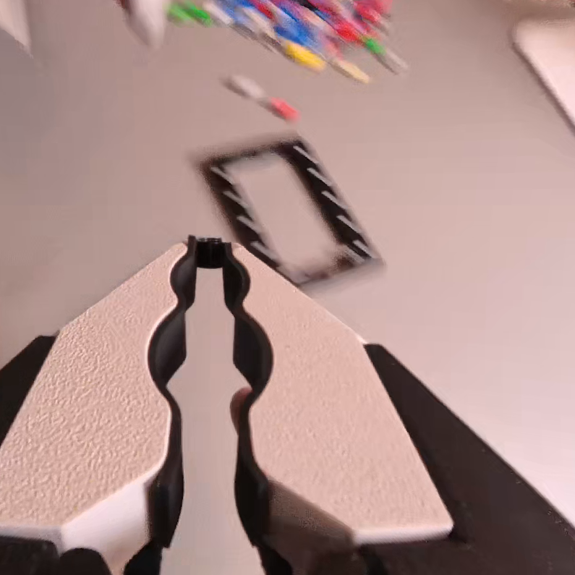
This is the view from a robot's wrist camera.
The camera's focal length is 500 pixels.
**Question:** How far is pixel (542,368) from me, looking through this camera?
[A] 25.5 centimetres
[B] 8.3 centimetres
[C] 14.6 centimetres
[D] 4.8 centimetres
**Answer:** A

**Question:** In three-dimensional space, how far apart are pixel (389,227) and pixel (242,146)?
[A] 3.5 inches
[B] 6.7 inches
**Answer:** A

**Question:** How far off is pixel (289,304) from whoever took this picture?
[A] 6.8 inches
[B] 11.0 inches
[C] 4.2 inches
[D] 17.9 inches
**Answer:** C

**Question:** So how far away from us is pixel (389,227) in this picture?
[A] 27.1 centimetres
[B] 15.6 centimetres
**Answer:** A

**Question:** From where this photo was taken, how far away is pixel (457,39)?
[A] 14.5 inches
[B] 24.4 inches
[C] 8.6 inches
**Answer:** A

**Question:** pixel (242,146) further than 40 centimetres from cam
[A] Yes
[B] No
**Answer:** B

